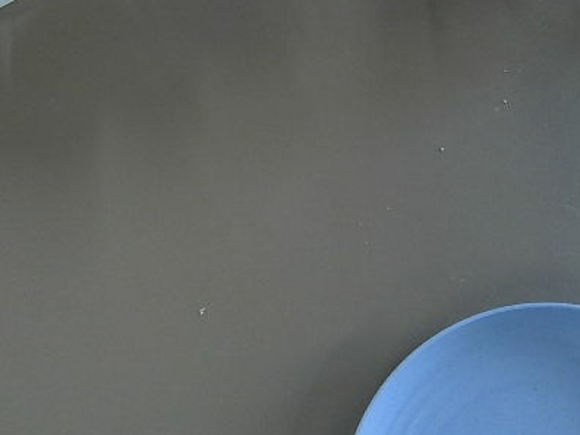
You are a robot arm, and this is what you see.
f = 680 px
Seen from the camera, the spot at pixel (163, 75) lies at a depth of 41 cm.
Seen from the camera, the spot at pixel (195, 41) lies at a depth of 42 cm.
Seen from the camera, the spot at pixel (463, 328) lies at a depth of 37 cm.
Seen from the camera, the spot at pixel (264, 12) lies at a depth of 42 cm.
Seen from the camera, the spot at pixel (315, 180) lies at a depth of 41 cm.
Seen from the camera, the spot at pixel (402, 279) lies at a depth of 40 cm.
